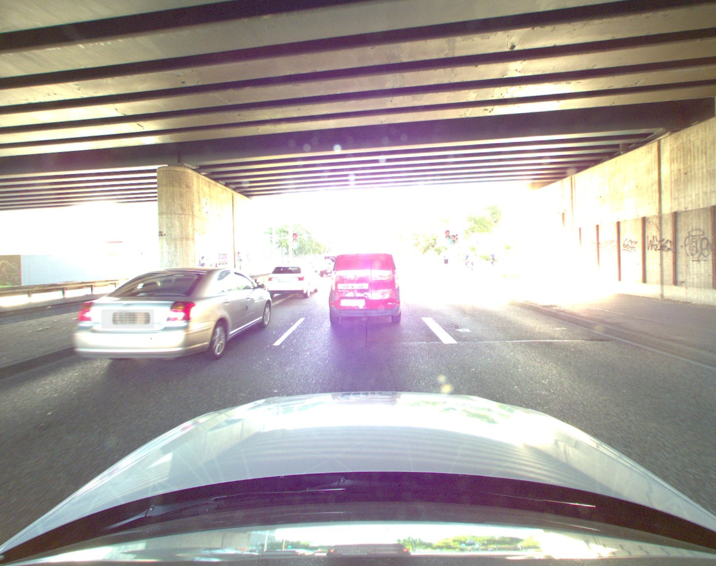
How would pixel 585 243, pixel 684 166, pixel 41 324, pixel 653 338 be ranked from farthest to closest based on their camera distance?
pixel 585 243
pixel 684 166
pixel 41 324
pixel 653 338

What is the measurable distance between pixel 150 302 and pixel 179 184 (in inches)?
355

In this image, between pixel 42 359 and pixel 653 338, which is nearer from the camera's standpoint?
pixel 42 359

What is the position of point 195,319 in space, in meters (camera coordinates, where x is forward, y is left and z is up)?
(4.95, 2.28, -0.49)

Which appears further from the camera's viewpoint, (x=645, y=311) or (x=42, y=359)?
(x=645, y=311)

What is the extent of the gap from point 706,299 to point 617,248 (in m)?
3.34

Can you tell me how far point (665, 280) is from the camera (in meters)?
9.90

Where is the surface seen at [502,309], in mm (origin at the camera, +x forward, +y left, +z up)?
(10259, -4227, -759)

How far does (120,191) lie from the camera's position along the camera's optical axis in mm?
17789

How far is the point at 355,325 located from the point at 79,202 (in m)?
21.2

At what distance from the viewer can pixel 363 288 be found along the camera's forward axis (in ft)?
26.1

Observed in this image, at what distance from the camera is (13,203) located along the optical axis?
797 inches

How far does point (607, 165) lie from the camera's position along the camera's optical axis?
38.9 feet

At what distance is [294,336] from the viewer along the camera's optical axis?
7.28 metres

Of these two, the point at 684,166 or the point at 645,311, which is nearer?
the point at 645,311

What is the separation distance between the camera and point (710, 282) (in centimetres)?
852

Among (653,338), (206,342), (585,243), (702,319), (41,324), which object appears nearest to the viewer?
(206,342)

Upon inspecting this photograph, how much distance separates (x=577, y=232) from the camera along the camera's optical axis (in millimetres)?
13930

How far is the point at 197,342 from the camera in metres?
4.96

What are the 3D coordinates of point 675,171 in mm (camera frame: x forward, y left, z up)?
(9223, -8685, 3034)

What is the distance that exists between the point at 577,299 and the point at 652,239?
106 inches

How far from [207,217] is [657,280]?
1547 centimetres

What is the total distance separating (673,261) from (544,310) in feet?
12.8
